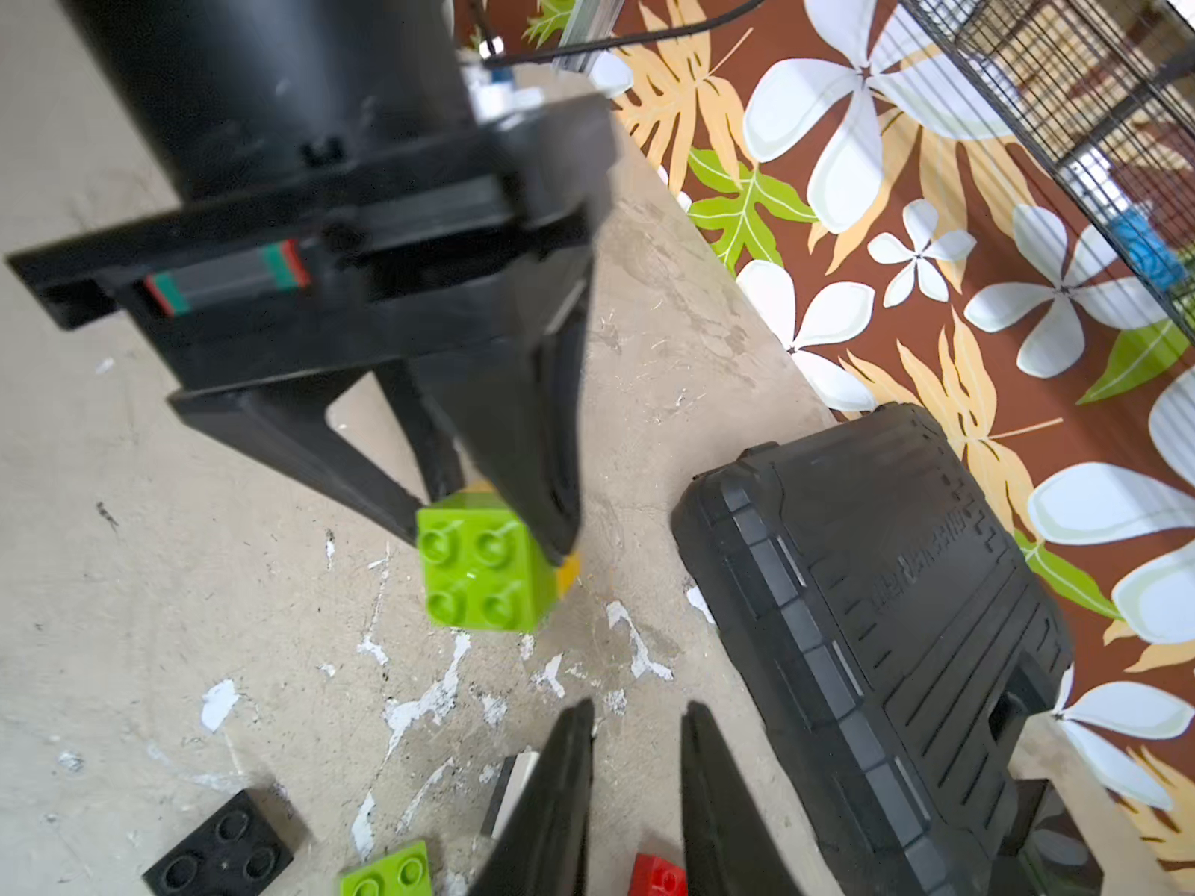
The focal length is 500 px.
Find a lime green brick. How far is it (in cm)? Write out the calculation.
Location: (492, 586)
Edge pixels: (422, 561), (548, 561)
Span in the image = 548 - 422 = 126 px
Actual span ~ 3.2 cm
Depth = focal length * actual span / span in the image = 500 * 3.2 / 126 = 12.7 cm
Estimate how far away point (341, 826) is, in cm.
21.4
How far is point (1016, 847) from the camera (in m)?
0.362
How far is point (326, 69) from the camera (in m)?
0.073
